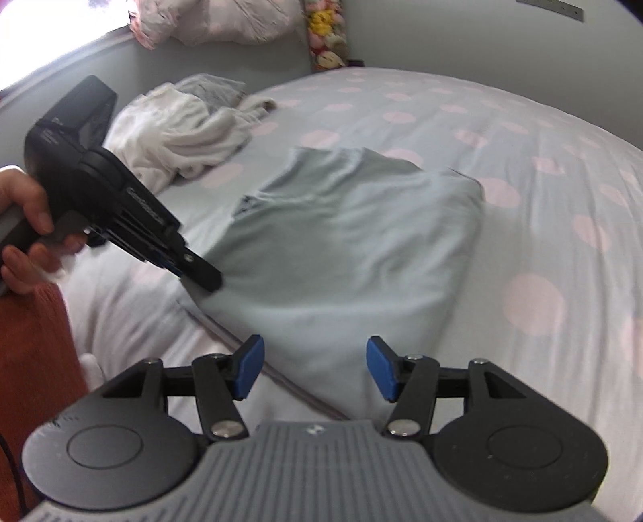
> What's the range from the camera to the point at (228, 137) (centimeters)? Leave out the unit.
47.3
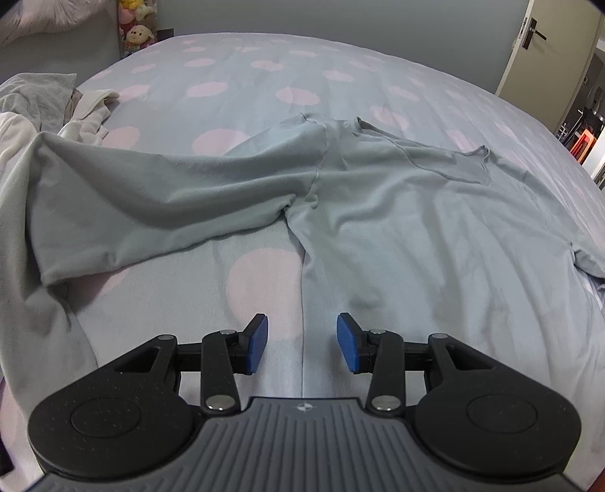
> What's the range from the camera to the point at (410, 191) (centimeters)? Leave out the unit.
28.9
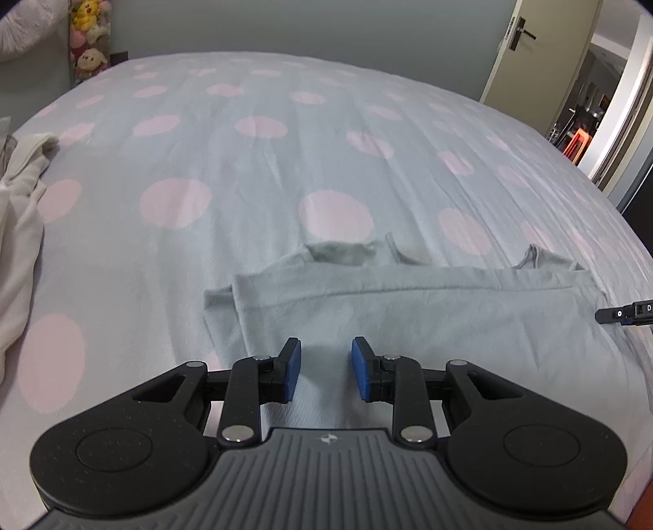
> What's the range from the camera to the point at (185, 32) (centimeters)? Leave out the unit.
117.0
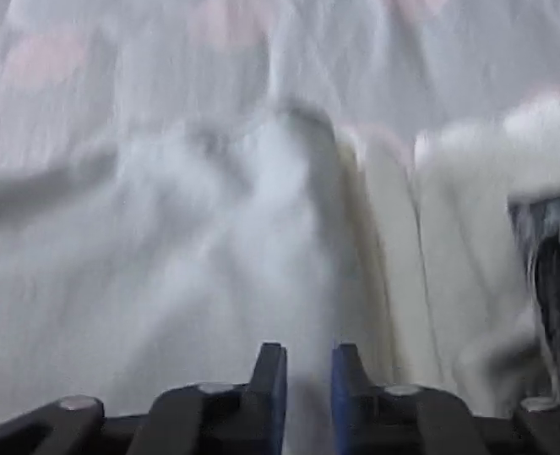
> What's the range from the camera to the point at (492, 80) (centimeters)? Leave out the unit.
42.2
